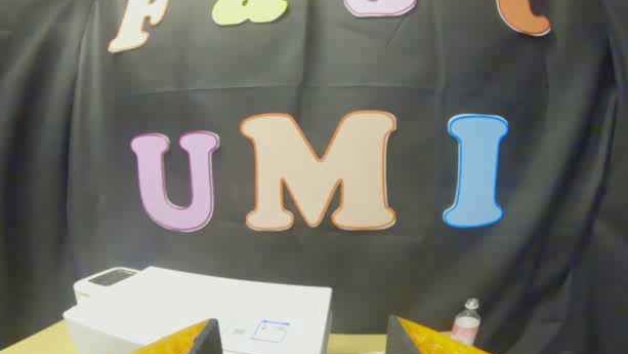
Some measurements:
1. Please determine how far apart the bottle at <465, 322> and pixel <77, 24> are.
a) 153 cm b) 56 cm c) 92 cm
a) 153 cm
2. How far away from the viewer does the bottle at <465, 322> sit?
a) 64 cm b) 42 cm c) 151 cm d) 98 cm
a) 64 cm
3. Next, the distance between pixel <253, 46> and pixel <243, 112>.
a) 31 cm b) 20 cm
b) 20 cm
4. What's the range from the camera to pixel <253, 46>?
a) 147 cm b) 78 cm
b) 78 cm
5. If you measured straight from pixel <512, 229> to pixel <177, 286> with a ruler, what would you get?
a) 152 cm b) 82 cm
b) 82 cm
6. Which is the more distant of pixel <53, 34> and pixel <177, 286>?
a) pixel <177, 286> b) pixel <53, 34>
b) pixel <53, 34>
